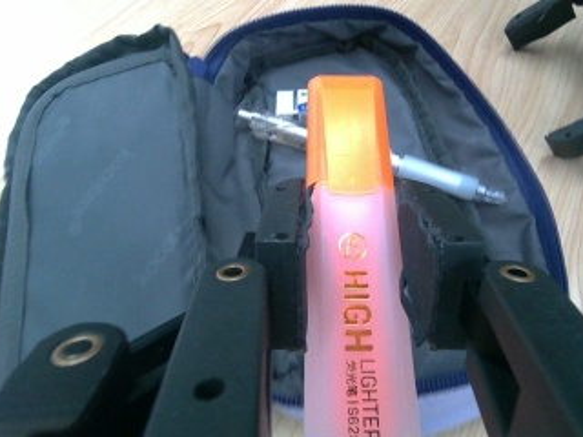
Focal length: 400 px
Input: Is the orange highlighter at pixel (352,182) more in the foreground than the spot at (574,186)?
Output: yes
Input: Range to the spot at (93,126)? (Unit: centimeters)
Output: The spot at (93,126) sits about 20.4 centimeters away.
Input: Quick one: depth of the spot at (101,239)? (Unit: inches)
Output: Depth: 7.0 inches.
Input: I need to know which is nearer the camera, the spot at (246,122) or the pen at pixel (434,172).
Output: It's the pen at pixel (434,172).
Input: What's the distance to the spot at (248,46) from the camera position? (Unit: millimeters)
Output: Looks like 230 millimeters.
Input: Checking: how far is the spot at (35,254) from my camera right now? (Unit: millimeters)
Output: Approximately 183 millimeters.
